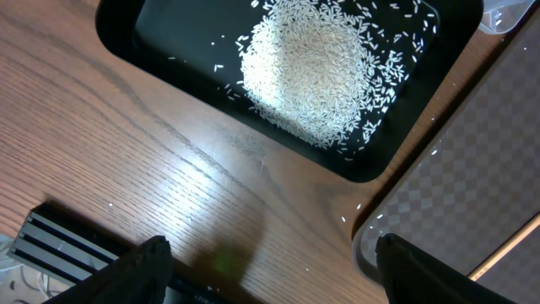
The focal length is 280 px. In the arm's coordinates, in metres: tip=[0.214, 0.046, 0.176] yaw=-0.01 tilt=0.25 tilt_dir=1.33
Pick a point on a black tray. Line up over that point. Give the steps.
Black tray: at (147, 34)
Going straight down, the gripper lands at: (260, 145)
Offset right in the image ~ -0.103 m
Offset up in the image ~ 0.105 m
Image right, in the arm's axes = (cos(yaw), sin(yaw)) = (cos(-0.01), sin(-0.01)) = (1.000, -0.010)
Image up, in the arm's axes = (-sin(yaw), cos(yaw)) = (0.010, 1.000)
Move = offset right * image right + offset up * image up = -0.103 * (1.000, -0.010) + 0.105 * (0.010, 1.000) = (-0.102, 0.106) m
Goal = tip + move = (0.214, 0.046) + (-0.102, 0.106) = (0.112, 0.152) m
Length of the move = sqrt((-0.102)**2 + 0.106**2) = 0.147 m
Already lined up (within 0.02 m)? 0.147 >= 0.02, so no
